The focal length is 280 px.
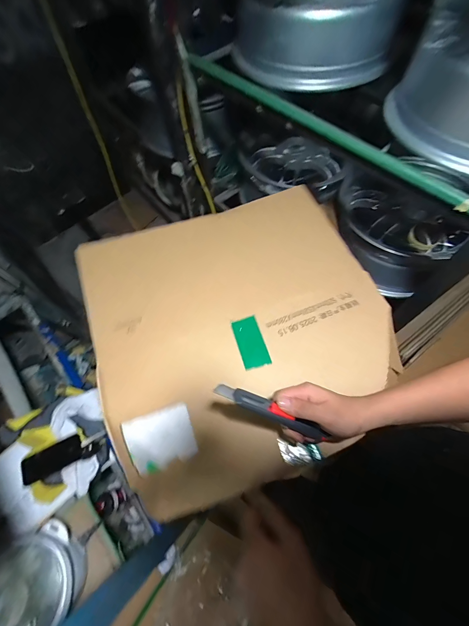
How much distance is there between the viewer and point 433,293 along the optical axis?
0.914 metres

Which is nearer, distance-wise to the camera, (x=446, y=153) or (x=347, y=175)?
(x=446, y=153)

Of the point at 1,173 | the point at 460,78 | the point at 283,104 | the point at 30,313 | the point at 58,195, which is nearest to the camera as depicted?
the point at 460,78

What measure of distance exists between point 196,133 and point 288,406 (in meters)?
1.051

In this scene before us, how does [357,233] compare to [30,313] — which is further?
[30,313]

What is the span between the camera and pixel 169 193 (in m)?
1.877

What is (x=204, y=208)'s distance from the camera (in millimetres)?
1480

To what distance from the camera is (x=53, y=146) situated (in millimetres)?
1847

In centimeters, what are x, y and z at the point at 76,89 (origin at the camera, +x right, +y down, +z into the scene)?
(-69.9, -98.4, 122.0)

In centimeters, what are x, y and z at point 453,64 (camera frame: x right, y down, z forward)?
(37.0, -42.0, 46.7)

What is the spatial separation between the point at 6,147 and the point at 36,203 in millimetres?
432

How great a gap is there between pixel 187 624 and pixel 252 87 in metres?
1.845

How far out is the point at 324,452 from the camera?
40.6cm

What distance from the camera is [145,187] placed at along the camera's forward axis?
232.5 cm

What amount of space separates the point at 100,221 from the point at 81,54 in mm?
936

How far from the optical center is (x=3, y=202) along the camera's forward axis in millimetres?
1973

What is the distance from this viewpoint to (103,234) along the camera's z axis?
1.867 metres

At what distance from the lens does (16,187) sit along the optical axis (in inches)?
77.07

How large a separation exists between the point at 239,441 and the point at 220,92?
3.932 feet

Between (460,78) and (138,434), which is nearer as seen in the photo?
(138,434)

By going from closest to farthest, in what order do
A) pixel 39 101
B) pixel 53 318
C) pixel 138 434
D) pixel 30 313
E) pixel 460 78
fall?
pixel 138 434 → pixel 460 78 → pixel 30 313 → pixel 53 318 → pixel 39 101

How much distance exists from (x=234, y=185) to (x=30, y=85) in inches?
54.35

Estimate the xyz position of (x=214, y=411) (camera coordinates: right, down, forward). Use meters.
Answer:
(-0.031, 0.155, 0.435)
